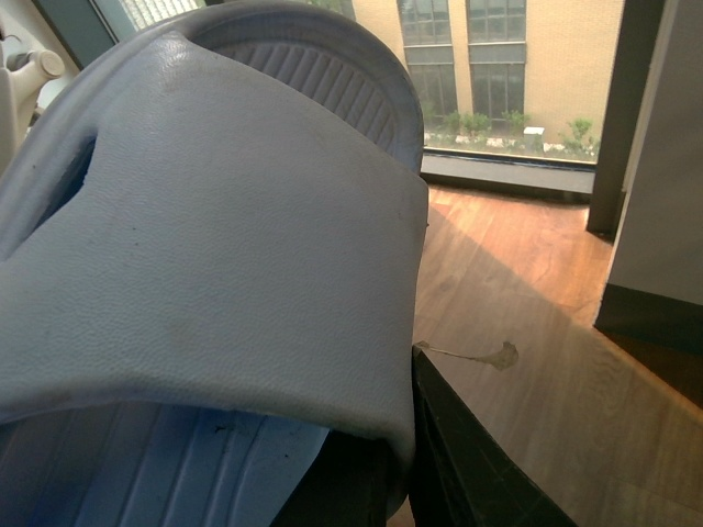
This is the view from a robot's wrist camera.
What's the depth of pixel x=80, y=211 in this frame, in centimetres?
6.8cm
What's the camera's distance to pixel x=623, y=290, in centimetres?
66.3cm
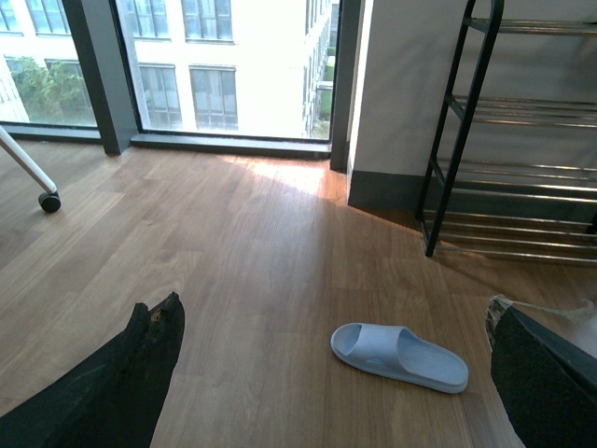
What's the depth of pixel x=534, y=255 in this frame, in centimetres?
93.5cm
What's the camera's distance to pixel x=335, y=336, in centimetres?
70.9cm
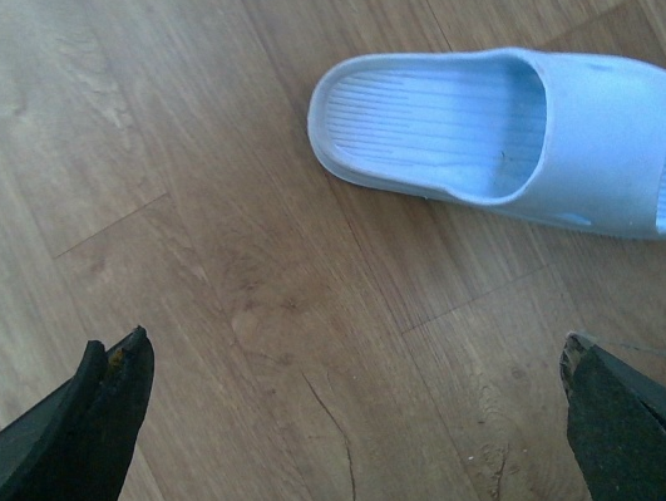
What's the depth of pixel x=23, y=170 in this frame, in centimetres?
37.9cm
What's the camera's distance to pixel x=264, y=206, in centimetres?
35.1cm
